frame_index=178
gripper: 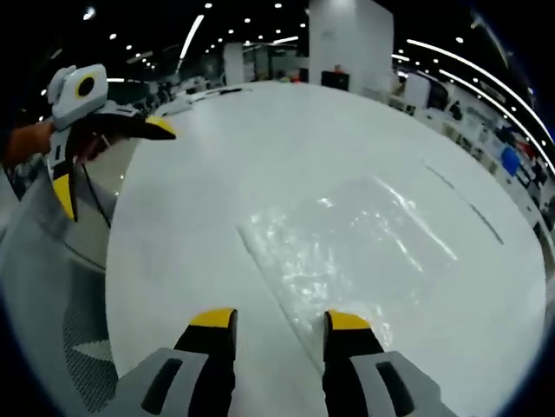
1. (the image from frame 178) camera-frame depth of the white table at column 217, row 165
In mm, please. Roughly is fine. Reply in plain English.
About 270 millimetres.
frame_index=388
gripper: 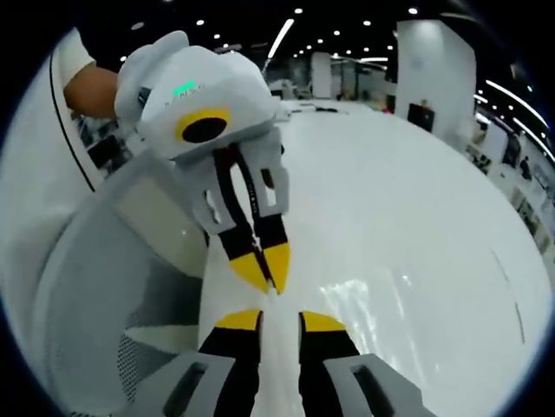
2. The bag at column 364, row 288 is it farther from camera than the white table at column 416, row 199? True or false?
false
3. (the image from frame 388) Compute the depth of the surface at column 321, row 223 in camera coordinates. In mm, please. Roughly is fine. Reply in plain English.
The depth is 279 millimetres.
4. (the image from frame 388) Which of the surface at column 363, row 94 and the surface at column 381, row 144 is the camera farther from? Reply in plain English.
The surface at column 363, row 94, I'd say.
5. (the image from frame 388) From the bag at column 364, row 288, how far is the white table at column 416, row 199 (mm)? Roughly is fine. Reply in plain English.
Somewhere around 262 millimetres.
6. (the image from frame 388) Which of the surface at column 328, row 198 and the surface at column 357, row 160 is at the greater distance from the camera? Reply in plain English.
It would be the surface at column 357, row 160.
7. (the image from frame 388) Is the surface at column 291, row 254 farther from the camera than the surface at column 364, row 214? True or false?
false
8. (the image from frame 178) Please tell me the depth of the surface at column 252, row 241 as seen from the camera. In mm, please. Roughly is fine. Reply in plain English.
Estimated at 174 millimetres.
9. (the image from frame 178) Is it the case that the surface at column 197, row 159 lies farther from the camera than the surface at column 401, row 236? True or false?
true
